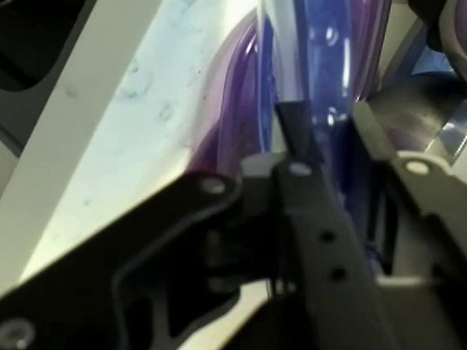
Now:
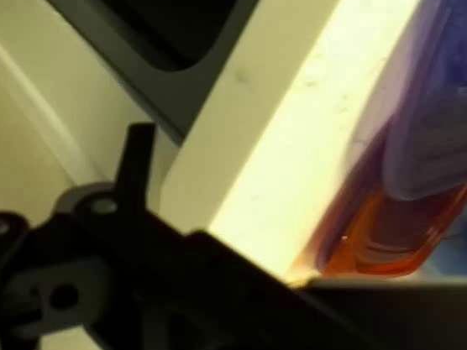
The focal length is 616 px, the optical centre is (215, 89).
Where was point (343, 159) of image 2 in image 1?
[171, 163]
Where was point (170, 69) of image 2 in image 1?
[16, 89]
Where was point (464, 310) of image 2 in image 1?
on the gripper
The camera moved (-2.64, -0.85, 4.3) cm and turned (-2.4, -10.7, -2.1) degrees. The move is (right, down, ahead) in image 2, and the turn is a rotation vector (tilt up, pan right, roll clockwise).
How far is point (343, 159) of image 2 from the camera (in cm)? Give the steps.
Match in image 1: (171, 163)
Lens distortion: small
Without the rotation = (171, 163) rotated by (2.4, 10.7, 2.1) degrees = (284, 138)
Disparity in x = 284 - 343 = -59 px
Pixels from centre = 284 - 215 = 69 px
Depth = (focal length * move right - pixels from centre * move ahead) / disparity = (616 * (-2.64) - 69 * 4.3) / (-59) = (-1626.24 - 296.7) / (-59) = -1922.94 / (-59) = 32.6 cm
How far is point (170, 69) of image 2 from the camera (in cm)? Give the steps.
Match in image 1: (16, 89)
Lens distortion: small
Without the rotation = (16, 89) rotated by (2.4, 10.7, 2.1) degrees = (138, 59)
Disparity in x = 138 - 170 = -32 px
Pixels from centre = 138 - 215 = -77 px
Depth = (focal length * move right - pixels from centre * move ahead) / disparity = (616 * (-2.64) - (-77) * 4.3) / (-32) = (-1626.24 - (-331.1)) / (-32) = -1295.14 / (-32) = 40.5 cm
